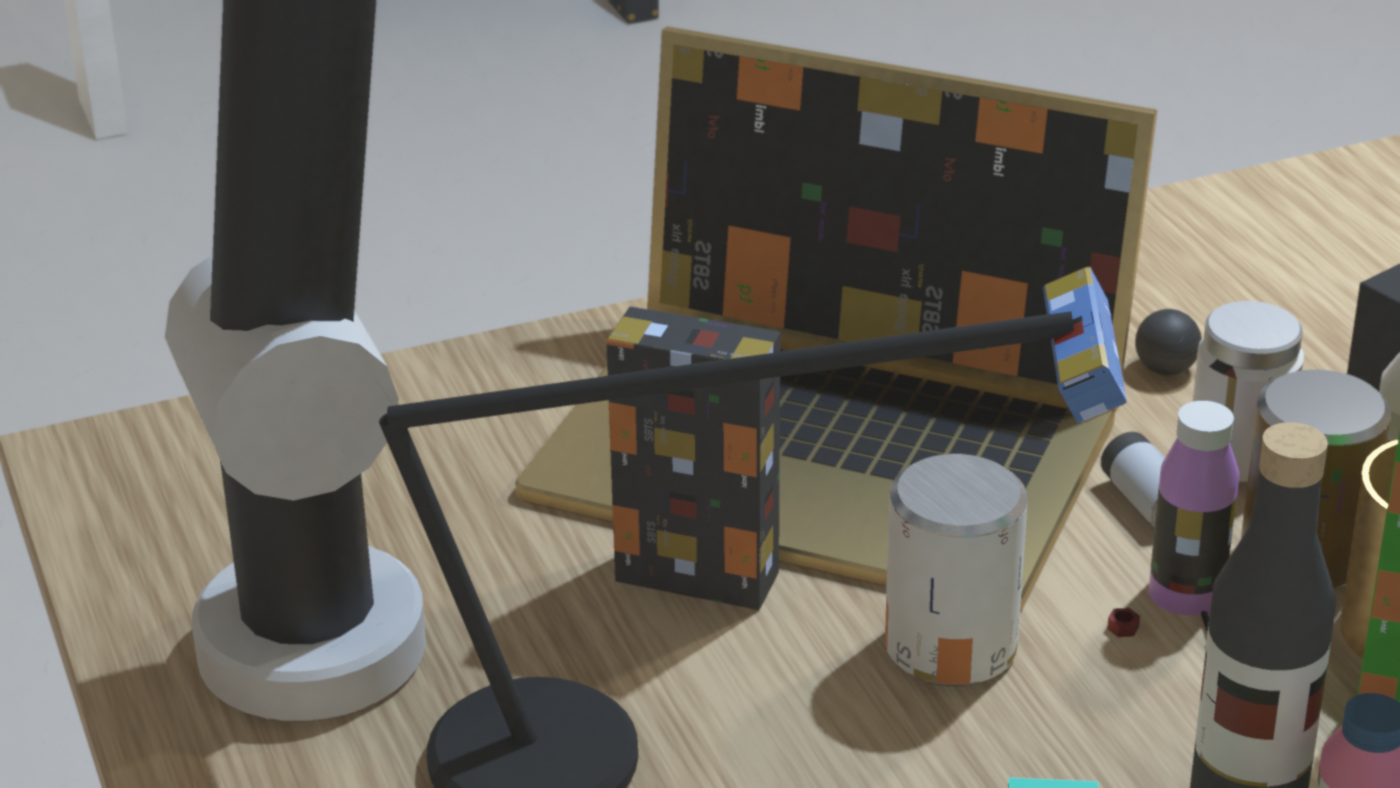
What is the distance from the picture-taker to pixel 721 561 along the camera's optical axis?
1545 mm

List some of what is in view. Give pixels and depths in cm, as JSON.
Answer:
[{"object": "bottle", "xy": [1269, 630], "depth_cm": 131.5}, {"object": "can", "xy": [954, 569], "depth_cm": 144.9}]

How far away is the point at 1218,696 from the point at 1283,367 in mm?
318

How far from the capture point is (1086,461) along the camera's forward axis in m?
1.655

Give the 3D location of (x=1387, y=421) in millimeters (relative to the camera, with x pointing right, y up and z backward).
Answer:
(384, -15, -1519)

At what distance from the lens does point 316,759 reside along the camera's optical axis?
1.454 m

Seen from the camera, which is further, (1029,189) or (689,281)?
(689,281)

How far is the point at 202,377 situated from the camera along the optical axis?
138.3cm

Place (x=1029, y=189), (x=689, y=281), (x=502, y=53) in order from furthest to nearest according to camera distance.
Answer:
(x=502, y=53), (x=689, y=281), (x=1029, y=189)

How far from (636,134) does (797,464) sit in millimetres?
2167

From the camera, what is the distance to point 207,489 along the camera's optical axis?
166.2cm

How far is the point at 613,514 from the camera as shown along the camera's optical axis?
5.094 ft

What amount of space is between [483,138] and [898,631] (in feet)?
7.769

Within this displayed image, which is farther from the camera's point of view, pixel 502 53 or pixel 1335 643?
pixel 502 53

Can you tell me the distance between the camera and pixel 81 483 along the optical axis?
1669 mm

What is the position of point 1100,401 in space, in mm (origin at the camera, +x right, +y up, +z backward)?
(185, -3, -1258)

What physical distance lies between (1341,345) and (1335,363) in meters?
0.023

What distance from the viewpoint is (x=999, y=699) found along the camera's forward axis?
4.884 feet
